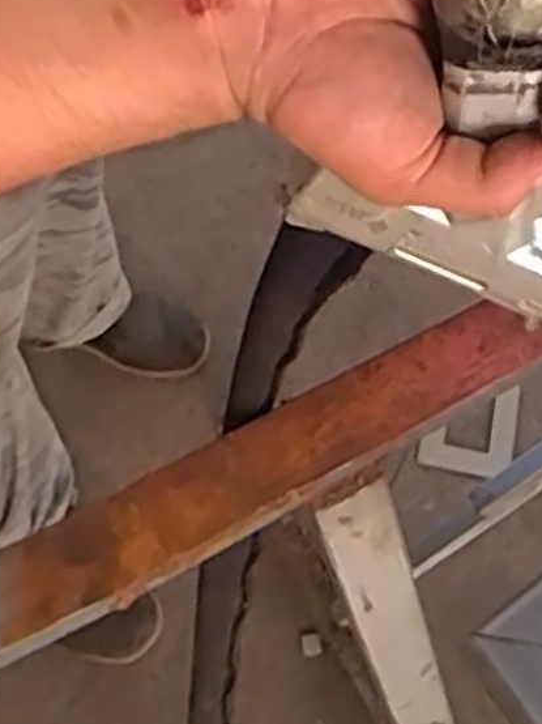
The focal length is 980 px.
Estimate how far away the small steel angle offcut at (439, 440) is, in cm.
125.0
